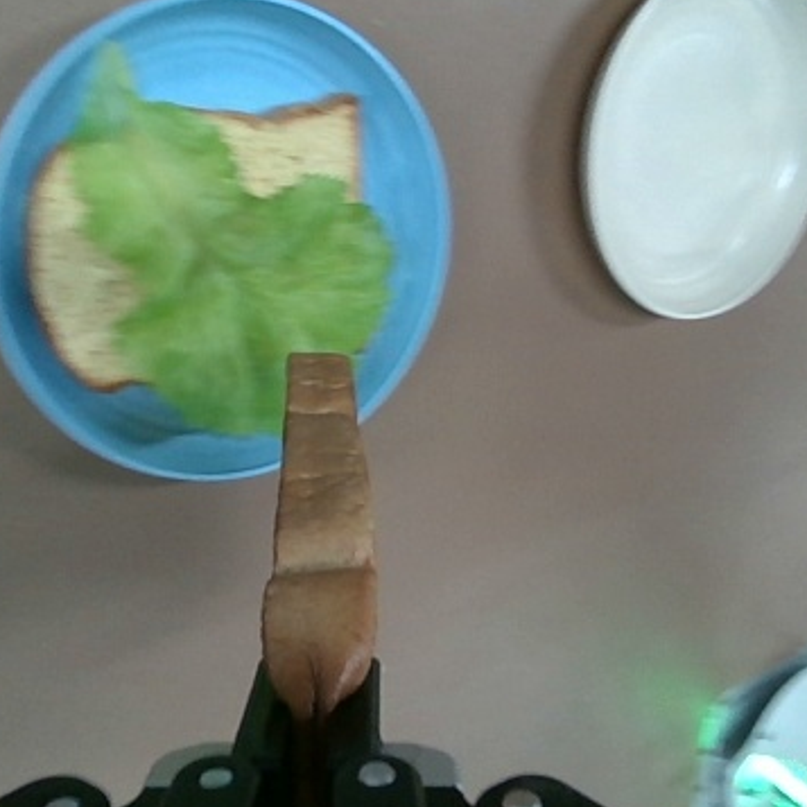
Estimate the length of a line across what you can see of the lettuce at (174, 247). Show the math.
Physical size ≈ 13.2 cm
Edge pixels: (78, 190), (351, 354)
Size in the image = √((351 - 78)² + (354 - 190)²) = 318 px
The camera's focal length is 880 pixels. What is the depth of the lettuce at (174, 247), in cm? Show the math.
Distance = focal length × physical size / size in the image = 880 × 13.2 / 318 = 36.5 cm
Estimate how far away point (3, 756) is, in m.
0.397
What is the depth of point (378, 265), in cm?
38.7
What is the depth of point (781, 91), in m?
0.531
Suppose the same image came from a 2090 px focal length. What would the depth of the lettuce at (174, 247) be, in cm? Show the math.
Distance = focal length × physical size / size in the image = 2090 × 13.2 / 318 = 86.8 cm
